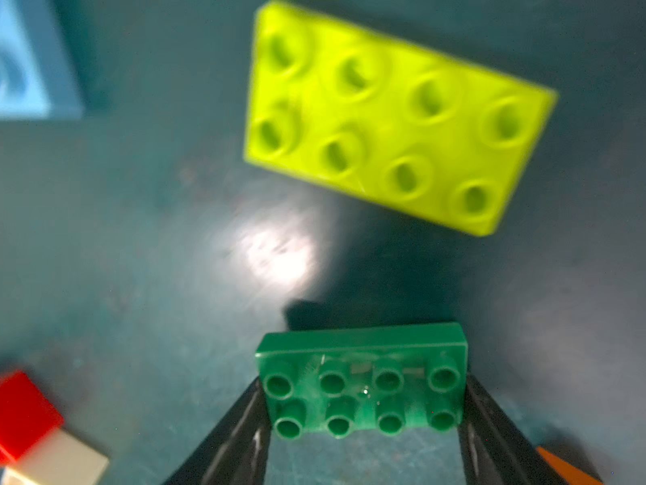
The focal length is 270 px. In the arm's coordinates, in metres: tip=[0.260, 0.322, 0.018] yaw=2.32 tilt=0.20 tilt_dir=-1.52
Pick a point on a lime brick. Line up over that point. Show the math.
Lime brick: pixel (377, 118)
Going straight down, the gripper lands at: (358, 394)
Gap right in the picture: about 0.005 m
Gap up in the picture: about 0.083 m
Picture right, in the arm's axes = (cos(yaw), sin(yaw)) = (cos(2.32), sin(2.32)) = (-0.681, 0.732)
Picture up, in the arm's axes = (-sin(yaw), cos(yaw)) = (-0.732, -0.681)
Move = gap right * picture right + gap up * picture up = 0.005 * (-0.681, 0.732) + 0.083 * (-0.732, -0.681) = (-0.064, -0.053) m
Target = tip + move = (0.260, 0.322) + (-0.064, -0.053) = (0.196, 0.269) m
Length of the move = sqrt((-0.064)^2 + (-0.053)^2) = 0.083 m
Lined up already (within 0.02 m)? 0.083 >= 0.02, so no
